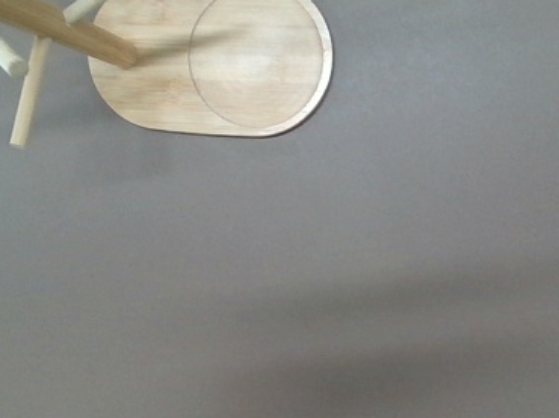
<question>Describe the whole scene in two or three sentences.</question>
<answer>A pale wooden stand is at the top left of the view, with a rounded base that has a circular outline on it and a post with short pegs. It rests on a plain grey surface that is otherwise empty. Soft, darker shadows fall across the lower right.</answer>
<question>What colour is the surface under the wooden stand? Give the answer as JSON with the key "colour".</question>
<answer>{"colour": "grey"}</answer>
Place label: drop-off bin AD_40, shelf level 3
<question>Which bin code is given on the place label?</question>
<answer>AD_40</answer>
<question>Quick one: depth of point (12, 409)? [inches] Reply in plain English.</question>
<answer>The distance between the camera and point (12, 409) comes out to 24.1 in.</answer>
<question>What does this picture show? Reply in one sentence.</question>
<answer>A light wooden stand with a post, pegs and a rounded base sits on a plain grey surface, partly cut off at the top left.</answer>
<question>Camera distance of the rack at (215, 52)? [inches] Reply in plain English.</question>
<answer>The depth at the rack at (215, 52) is 21.3 in.</answer>
